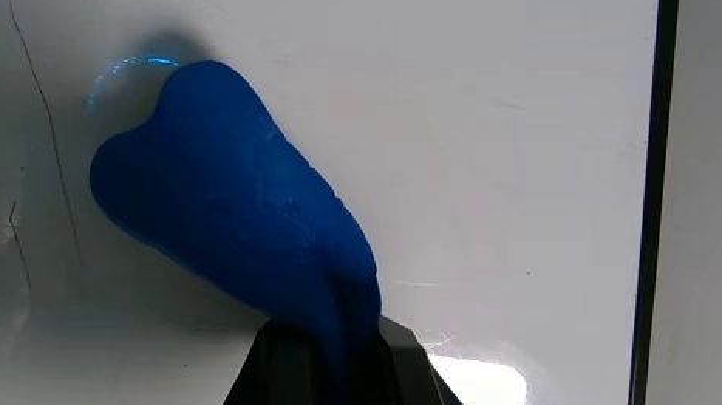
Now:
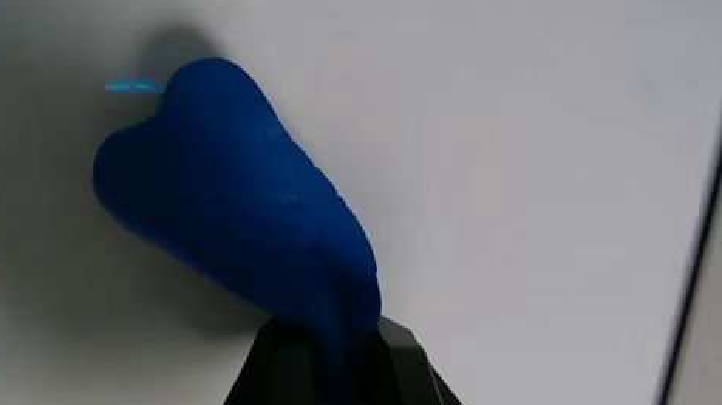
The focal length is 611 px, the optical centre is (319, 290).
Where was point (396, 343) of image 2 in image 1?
on the gripper
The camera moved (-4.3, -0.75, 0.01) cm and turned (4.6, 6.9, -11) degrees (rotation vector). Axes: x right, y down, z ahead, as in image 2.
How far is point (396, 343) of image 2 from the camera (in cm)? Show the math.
Same point in image 1: it moves with the camera, so can't triangulate
Depth by eye ≈ 11.4 cm
